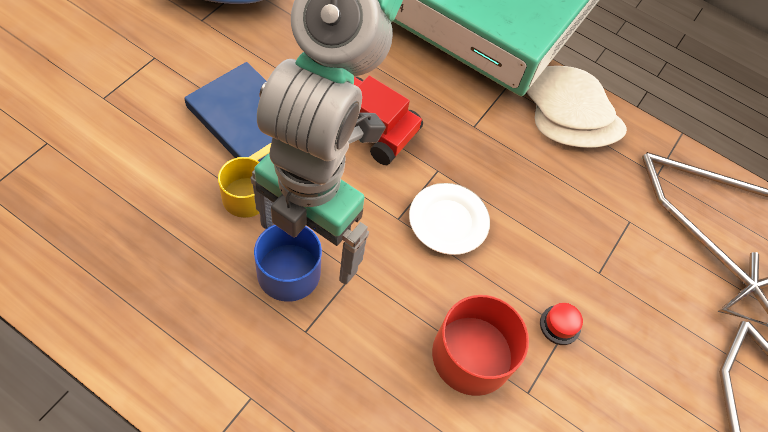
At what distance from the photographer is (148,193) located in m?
0.90

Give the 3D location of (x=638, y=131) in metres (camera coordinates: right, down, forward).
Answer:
(0.388, -0.129, 1.040)

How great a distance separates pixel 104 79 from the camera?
38.73 inches

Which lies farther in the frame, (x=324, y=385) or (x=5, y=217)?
(x=5, y=217)

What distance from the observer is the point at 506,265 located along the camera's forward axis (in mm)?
902

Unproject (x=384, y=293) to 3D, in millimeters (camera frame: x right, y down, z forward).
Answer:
(1, 98, 864)

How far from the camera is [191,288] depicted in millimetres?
841

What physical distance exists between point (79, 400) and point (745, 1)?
7.637 ft

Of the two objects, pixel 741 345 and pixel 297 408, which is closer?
pixel 297 408

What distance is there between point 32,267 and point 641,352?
2.499ft

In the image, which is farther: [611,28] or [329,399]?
[611,28]

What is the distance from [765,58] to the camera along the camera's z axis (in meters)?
2.26

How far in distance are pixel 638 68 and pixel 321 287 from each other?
1.69 metres

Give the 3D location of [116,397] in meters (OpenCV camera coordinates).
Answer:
(-0.301, 0.204, 0.768)

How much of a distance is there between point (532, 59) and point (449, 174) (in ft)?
0.64

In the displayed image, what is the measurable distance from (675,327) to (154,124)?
75.2cm

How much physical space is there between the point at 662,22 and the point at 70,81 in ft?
6.45

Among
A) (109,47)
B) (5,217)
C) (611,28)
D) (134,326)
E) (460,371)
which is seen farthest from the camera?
(611,28)

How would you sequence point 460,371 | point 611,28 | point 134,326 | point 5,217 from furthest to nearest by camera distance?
point 611,28 > point 5,217 > point 134,326 > point 460,371

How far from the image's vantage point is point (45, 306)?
0.81 m

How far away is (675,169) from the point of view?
101.1 cm

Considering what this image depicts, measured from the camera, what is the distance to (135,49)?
1017mm

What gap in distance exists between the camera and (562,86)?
1.04 m
